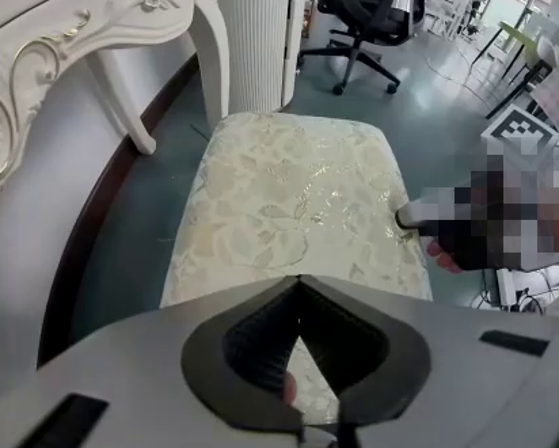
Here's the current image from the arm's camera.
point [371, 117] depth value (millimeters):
851
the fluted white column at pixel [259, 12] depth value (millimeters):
399
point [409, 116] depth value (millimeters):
885
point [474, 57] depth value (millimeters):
1713
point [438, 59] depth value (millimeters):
1358
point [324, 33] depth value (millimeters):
1235
